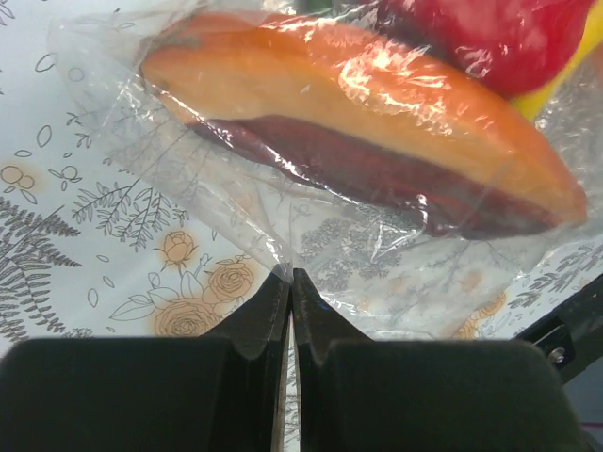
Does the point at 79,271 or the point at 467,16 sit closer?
the point at 467,16

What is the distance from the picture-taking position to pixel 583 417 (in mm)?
450

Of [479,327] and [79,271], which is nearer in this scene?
[79,271]

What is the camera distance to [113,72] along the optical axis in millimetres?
164

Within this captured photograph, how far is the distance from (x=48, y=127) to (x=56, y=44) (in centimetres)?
3.6

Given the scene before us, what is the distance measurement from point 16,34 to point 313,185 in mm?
147

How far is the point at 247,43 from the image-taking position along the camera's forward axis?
0.155m

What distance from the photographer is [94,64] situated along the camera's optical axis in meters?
0.161

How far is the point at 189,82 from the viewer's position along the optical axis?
0.166 meters

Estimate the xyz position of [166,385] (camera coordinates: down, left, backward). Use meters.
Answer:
(0.013, 0.010, -0.030)

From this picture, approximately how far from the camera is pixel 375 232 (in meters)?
0.240

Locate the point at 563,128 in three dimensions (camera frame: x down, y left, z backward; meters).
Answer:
(-0.069, -0.185, -0.251)

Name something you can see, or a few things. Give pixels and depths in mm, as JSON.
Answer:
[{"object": "zip-top bag", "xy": [236, 201], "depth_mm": 207}]

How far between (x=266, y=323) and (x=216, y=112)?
0.121 meters

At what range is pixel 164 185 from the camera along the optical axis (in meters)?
0.192

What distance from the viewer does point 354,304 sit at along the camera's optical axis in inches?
10.43

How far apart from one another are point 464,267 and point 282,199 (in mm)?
159

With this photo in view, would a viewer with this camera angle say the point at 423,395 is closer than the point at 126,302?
Yes
